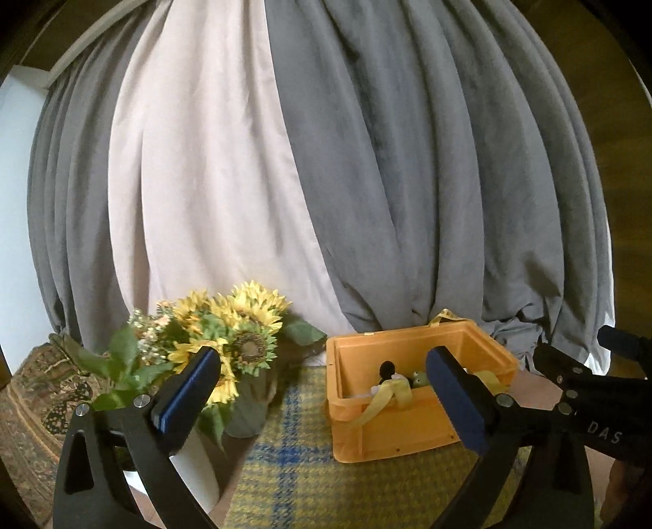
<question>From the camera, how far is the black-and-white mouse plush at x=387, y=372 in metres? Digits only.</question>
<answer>0.432</answer>
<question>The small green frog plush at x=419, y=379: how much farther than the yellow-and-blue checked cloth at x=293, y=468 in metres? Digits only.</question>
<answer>0.104</answer>
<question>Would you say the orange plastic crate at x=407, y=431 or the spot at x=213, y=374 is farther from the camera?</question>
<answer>orange plastic crate at x=407, y=431</answer>
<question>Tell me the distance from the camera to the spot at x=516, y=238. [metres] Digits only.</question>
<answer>0.390</answer>
